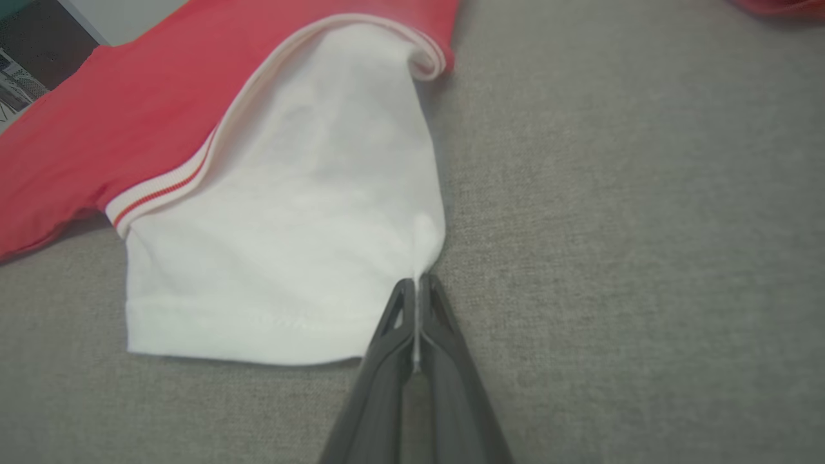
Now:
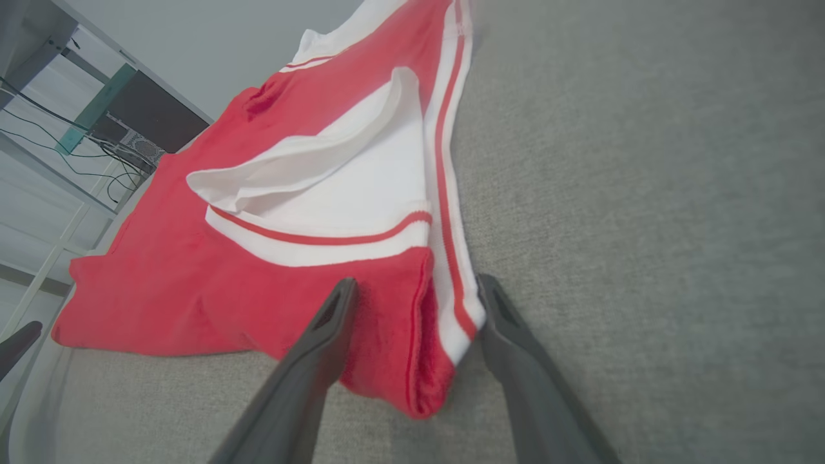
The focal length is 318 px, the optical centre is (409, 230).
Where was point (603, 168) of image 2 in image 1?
[505, 28]
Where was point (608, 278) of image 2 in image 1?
[499, 84]
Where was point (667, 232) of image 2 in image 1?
[540, 58]
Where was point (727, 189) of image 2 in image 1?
[579, 34]
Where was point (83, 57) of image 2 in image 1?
out of view
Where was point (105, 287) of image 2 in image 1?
out of view
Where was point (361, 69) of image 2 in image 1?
out of view
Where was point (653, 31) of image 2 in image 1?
out of view
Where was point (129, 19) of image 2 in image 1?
out of view
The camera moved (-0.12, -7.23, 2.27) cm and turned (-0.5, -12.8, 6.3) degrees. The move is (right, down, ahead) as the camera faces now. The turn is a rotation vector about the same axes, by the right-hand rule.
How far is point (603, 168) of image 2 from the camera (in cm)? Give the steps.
Same point in image 1: (505, 28)
Lens distortion: small
With the camera's turn undone = (505, 28) rotated by (0.5, 12.8, -6.3) degrees = (564, -9)
Shift in y = -9 - 168 = -177 px
Pixels from centre = -9 - 230 = -239 px
Depth = (focal length * move down - pixels from centre * move ahead) / shift = (318 * (-7.23) - (-239) * 2.27) / (-177) = (-2299.14 - (-542.53)) / (-177) = -1756.61 / (-177) = 9.9 cm
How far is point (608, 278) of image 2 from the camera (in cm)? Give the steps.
Same point in image 1: (499, 84)
Lens distortion: small
With the camera's turn undone = (499, 84) rotated by (0.5, 12.8, -6.3) degrees = (564, 53)
Shift in y = 53 - 278 = -225 px
Pixels from centre = 53 - 230 = -177 px
Depth = (focal length * move down - pixels from centre * move ahead) / shift = (318 * (-7.23) - (-177) * 2.27) / (-225) = (-2299.14 - (-401.79)) / (-225) = -1897.35 / (-225) = 8.4 cm
